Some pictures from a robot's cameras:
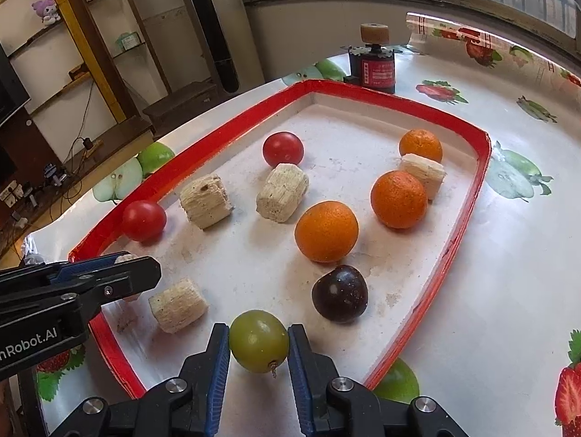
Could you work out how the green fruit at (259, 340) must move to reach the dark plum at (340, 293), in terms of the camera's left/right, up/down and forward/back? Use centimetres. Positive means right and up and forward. [3.8, 1.6, 1.8]
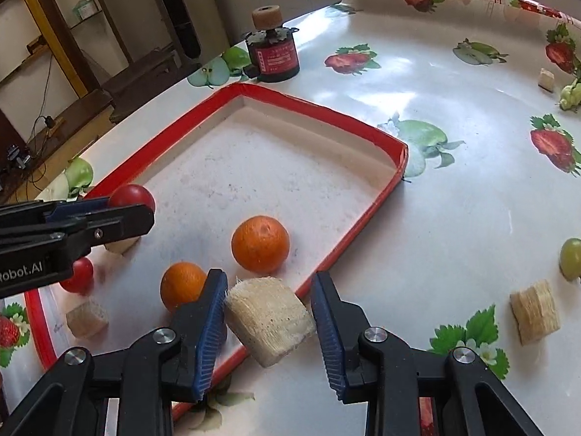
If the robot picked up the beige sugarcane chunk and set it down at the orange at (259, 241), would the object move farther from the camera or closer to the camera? farther
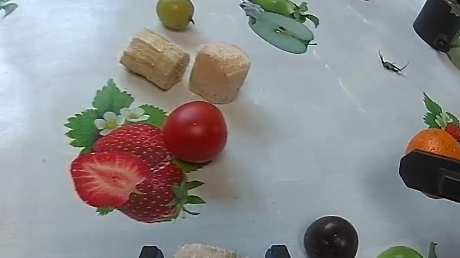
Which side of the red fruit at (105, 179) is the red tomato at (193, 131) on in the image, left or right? right
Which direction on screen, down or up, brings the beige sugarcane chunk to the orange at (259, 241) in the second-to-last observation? up
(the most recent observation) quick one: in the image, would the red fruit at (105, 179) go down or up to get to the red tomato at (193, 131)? up
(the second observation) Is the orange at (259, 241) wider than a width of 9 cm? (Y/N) N
